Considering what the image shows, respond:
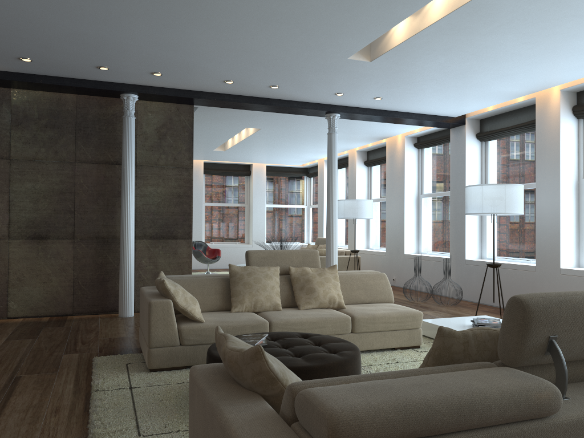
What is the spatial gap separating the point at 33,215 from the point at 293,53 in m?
3.89

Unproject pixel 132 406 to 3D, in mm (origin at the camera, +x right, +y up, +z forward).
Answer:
(-1026, -1201, 3243)

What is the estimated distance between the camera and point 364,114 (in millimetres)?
7660

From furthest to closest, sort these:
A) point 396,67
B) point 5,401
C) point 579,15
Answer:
point 396,67 → point 579,15 → point 5,401

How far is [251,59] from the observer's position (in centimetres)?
548

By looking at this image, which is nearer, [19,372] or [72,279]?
[19,372]

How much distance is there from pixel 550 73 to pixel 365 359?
13.3 ft

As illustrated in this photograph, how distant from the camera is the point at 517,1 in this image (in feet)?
13.3

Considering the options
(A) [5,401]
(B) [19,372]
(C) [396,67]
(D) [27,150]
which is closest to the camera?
(A) [5,401]

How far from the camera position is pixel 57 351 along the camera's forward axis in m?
4.72

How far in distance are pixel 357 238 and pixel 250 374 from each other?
10.3 metres

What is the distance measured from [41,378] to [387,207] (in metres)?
7.88

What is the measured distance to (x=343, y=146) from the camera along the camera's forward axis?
1134cm

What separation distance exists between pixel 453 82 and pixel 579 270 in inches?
111

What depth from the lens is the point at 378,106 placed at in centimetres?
759

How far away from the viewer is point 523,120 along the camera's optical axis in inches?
297

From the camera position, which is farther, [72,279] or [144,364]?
[72,279]

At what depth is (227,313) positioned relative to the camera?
4579mm

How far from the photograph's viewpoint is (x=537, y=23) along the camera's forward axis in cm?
447

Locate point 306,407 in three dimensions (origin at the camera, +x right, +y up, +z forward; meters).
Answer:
(0.04, -0.53, 1.43)

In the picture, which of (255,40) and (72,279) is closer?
(255,40)

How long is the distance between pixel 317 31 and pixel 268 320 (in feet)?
8.77

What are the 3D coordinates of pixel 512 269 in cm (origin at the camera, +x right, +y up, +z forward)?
(320, -73, 733)
